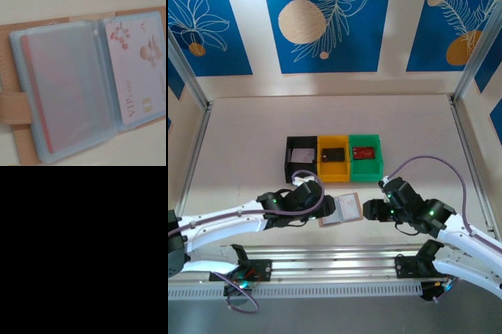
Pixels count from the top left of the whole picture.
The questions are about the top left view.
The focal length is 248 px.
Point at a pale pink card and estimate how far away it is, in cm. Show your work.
Pixel: (139, 73)
Endpoints: (131, 15), (150, 120)
Apparent size = √((150 - 131)² + (120 - 15)²) = 107 px
Real size ≈ 9.5 cm
Distance from the camera = focal length · real size / apparent size = 248 · 9.5 / 107 = 22.0 cm
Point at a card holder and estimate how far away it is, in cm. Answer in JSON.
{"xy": [63, 92], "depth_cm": 18.6}
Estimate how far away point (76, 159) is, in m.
0.20
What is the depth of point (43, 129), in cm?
17.8
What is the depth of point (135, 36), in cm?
21.6
